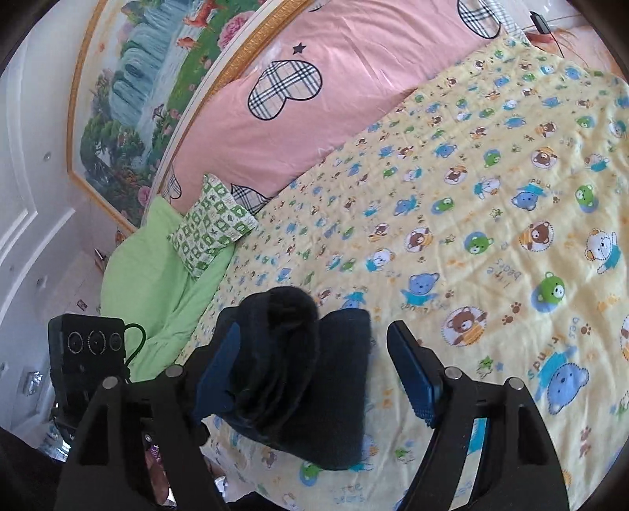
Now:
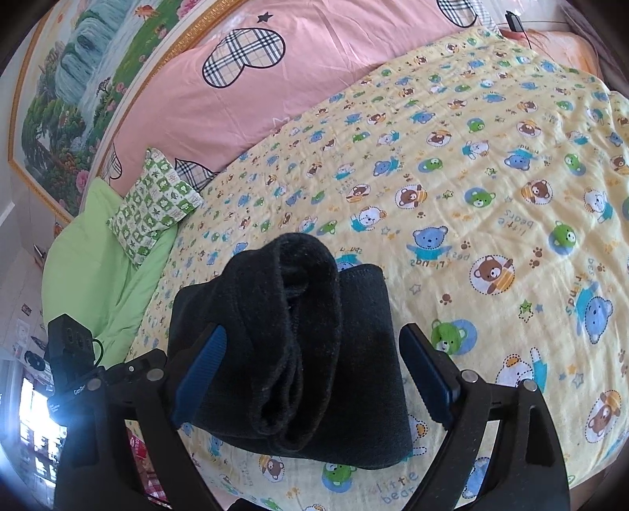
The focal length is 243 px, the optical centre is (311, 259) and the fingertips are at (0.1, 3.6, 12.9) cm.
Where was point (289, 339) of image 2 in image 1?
[276, 359]
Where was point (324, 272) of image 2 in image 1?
[308, 314]
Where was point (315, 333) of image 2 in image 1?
[297, 359]
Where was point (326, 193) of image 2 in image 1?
[354, 230]
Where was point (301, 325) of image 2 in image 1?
[292, 350]
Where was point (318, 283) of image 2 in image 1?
[306, 321]
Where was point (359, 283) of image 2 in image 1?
[341, 324]
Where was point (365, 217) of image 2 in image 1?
[377, 258]
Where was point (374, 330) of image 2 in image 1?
[343, 363]
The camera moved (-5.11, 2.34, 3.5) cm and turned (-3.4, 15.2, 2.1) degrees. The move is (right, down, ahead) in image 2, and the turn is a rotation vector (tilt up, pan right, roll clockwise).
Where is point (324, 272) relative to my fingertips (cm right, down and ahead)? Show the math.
In image 1: (308, 314)
Lens distortion: small
With the camera's turn undone = (308, 314) rotated by (3.4, -15.2, -2.1) degrees = (244, 302)
Disparity in x = 244 − 324 = -80 px
Pixels from centre = 244 − 311 = -67 px
Depth = (focal length × move right − pixels from centre × move ahead) / disparity = (243 × (-5.11) − (-67) × 3.5) / (-80) = (-1241.73 − (-234.5)) / (-80) = -1007.23 / (-80) = 12.6 cm
Right of the camera = (x − centre x) × depth / focal length = (324 − 311) × 12.6 / 243 = 0.7 cm
Down from the camera = (y − centre y) × depth / focal length = (272 − 259) × 12.6 / 243 = 0.7 cm
From the fingertips = (right, down, depth) − fingertips = (0.7, 0.7, 12.6) − (0.1, 3.6, 12.9) = (0.6, -2.9, -0.3) cm
Between the fingers? no
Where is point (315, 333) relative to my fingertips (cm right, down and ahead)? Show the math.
In image 1: (297, 359)
Lens distortion: small
With the camera's turn undone = (297, 359) rotated by (3.4, -15.2, -2.1) degrees = (234, 349)
Disparity in x = 234 − 315 = -81 px
Pixels from centre = 234 − 311 = -77 px
Depth = (focal length × move right − pixels from centre × move ahead) / disparity = (243 × (-5.11) − (-77) × 3.5) / (-81) = (-1241.73 − (-269.5)) / (-81) = -972.23 / (-81) = 12.0 cm
Right of the camera = (x − centre x) × depth / focal length = (315 − 311) × 12.0 / 243 = 0.2 cm
Down from the camera = (y − centre y) × depth / focal length = (333 − 259) × 12.0 / 243 = 3.7 cm
From the fingertips = (right, down, depth) − fingertips = (0.2, 3.7, 12.0) − (0.1, 3.6, 12.9) = (0.1, 0.1, -0.9) cm
Between the fingers? yes
